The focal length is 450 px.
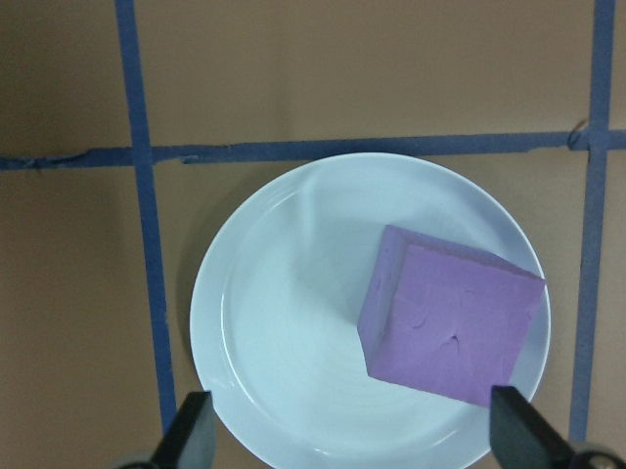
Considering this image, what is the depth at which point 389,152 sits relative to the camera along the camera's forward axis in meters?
0.241

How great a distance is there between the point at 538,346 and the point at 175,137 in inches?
8.89

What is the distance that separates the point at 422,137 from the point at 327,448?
0.186 m

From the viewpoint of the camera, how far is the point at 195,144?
24.5 cm

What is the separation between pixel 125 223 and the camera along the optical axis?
0.834ft

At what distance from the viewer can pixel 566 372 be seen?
0.258 m

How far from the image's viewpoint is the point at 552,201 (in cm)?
24.2

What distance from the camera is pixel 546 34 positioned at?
0.748ft

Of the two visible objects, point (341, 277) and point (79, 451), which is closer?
point (341, 277)

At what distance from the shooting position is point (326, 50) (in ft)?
0.768

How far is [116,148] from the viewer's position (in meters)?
0.247

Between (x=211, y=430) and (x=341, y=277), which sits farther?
(x=341, y=277)

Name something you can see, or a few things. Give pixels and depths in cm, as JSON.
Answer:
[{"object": "pale plate", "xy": [265, 313], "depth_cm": 25.3}, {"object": "purple block", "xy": [450, 317], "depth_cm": 19.2}]

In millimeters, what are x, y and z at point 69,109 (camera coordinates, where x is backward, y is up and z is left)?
(-245, 67, 134)

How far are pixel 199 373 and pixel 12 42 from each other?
206 mm

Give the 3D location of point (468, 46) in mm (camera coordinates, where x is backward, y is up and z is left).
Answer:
(-231, 96, -77)

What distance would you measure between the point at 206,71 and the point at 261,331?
145 mm

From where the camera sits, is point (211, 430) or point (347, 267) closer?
point (211, 430)
